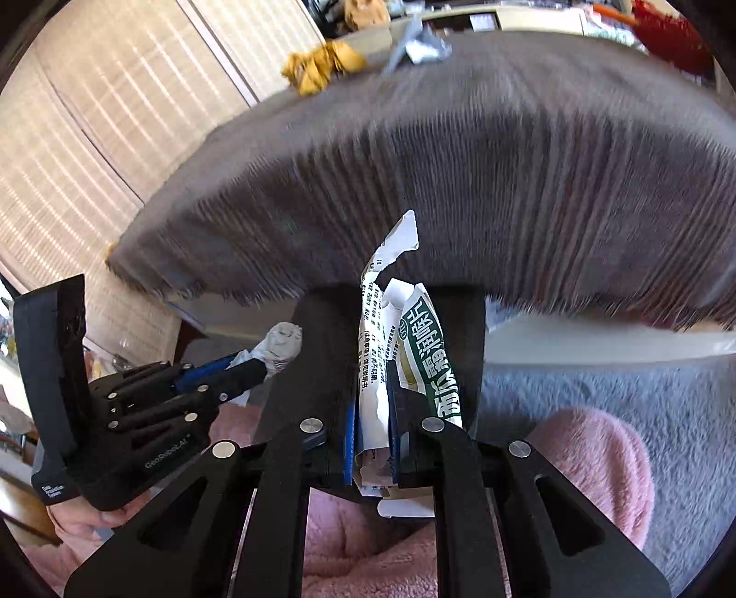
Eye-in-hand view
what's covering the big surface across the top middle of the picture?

a dark striped blanket with fringe

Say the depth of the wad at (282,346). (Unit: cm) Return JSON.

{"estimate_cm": 19.4}

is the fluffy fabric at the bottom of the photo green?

no, it's pink

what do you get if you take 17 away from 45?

45 minus 17 is 28.

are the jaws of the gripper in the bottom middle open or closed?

they're partly open, with torn packaging between them.

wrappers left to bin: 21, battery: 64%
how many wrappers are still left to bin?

there are 21 wrappers left to bin.

